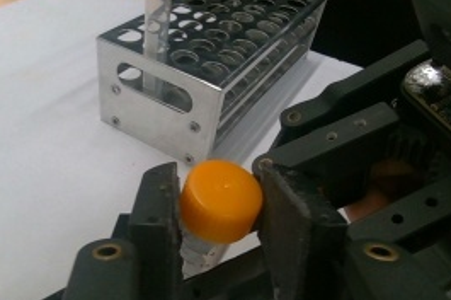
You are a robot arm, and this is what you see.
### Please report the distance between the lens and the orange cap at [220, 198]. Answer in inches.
~3.7 inches

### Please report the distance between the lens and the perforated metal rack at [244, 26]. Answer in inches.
~11.6 inches

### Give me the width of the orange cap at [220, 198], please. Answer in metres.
~0.020 metres

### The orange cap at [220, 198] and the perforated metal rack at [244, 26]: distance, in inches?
~9.6 inches

